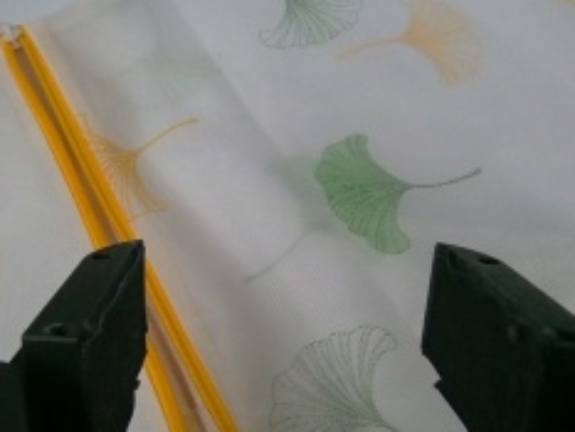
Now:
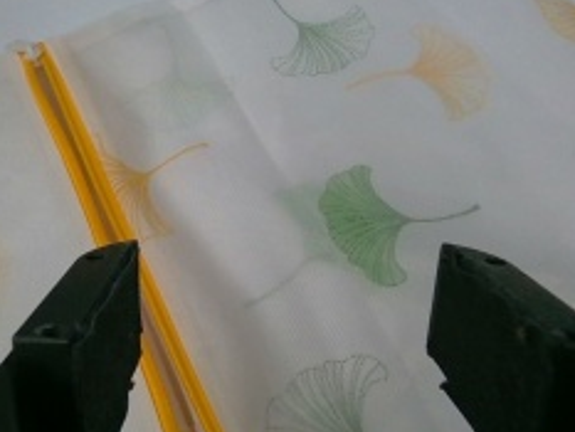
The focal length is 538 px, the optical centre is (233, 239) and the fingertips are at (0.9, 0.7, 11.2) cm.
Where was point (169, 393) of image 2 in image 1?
[169, 376]
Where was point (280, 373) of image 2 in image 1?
[284, 349]
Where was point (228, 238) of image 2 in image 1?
[223, 212]
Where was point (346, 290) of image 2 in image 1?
[349, 259]
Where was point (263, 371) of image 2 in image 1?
[266, 347]
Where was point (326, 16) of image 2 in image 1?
out of view
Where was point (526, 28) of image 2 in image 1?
out of view
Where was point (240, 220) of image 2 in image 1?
[235, 194]
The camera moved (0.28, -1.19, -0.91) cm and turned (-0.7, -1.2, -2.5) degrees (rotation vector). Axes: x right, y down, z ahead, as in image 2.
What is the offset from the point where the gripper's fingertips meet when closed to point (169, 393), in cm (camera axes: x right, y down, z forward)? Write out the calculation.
Same point in image 1: (169, 376)
Lens distortion: small
With the camera's turn undone = (169, 376) rotated by (0.7, 1.2, 2.5) degrees = (175, 366)
Shift in y = 366 − 393 = -27 px
Pixels from centre = 366 − 239 = 127 px
Depth = (focal length × move down − pixels from centre × move ahead) ÷ shift = (538 × (-1.19) − 127 × (-0.91)) ÷ (-27) = (-640.22 − (-115.57)) ÷ (-27) = -524.65 ÷ (-27) = 19.4 cm
Right of the camera = (x − centre x) × depth ÷ focal length = (169 − 233) × 19.4 ÷ 538 = -2.3 cm
Down from the camera = (y − centre y) × depth ÷ focal length = (393 − 239) × 19.4 ÷ 538 = 5.6 cm
Offset = (right, down, depth) − fingertips = (-2.3, 5.6, 19.4) − (0.9, 0.7, 11.2) = (-3.2, 4.9, 8.2) cm
Is that point where the fingertips would close? no
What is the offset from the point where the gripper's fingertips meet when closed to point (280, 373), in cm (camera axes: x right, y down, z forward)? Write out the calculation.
Same point in image 1: (284, 349)
Lens distortion: small
With the camera's turn undone = (284, 349) rotated by (0.7, 1.2, 2.5) degrees = (291, 345)
Shift in y = 345 − 373 = -28 px
Pixels from centre = 345 − 239 = 106 px
Depth = (focal length × move down − pixels from centre × move ahead) ÷ shift = (538 × (-1.19) − 106 × (-0.91)) ÷ (-28) = (-640.22 − (-96.46)) ÷ (-28) = -543.76 ÷ (-28) = 19.4 cm
Right of the camera = (x − centre x) × depth ÷ focal length = (280 − 233) × 19.4 ÷ 538 = 1.7 cm
Down from the camera = (y − centre y) × depth ÷ focal length = (373 − 239) × 19.4 ÷ 538 = 4.8 cm
Offset = (right, down, depth) − fingertips = (1.7, 4.8, 19.4) − (0.9, 0.7, 11.2) = (0.8, 4.1, 8.2) cm
Is that point where the fingertips would close? no
